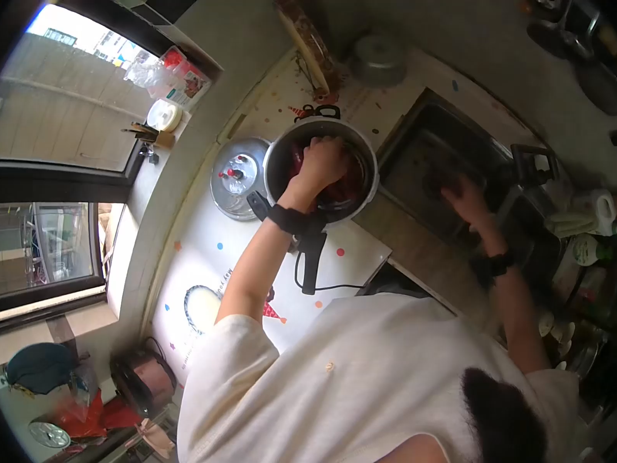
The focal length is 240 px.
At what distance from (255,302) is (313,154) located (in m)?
0.265

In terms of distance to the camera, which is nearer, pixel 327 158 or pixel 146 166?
pixel 327 158

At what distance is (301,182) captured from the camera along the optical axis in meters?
0.375

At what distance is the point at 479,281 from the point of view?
1.201 ft

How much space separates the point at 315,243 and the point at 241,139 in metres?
0.420

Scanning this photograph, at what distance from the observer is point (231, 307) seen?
1.044 feet

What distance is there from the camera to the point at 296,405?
0.539ft

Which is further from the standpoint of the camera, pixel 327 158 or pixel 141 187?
pixel 141 187

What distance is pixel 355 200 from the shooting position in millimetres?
543

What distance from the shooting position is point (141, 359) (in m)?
0.751

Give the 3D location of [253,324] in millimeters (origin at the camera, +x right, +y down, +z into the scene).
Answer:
(-72, 118, 282)

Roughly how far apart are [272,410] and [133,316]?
909mm

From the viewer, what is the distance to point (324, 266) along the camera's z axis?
0.588 metres

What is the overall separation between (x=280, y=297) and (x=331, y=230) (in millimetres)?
239

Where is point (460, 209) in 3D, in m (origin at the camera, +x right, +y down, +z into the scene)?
(0.293, -0.046, 0.392)

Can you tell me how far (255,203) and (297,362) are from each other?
18.44 inches

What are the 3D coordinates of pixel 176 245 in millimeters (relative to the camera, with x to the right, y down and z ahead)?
(-462, 43, 737)

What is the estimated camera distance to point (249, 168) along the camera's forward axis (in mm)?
620

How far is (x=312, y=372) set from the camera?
0.208 meters

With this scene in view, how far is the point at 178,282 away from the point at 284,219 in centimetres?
50.9
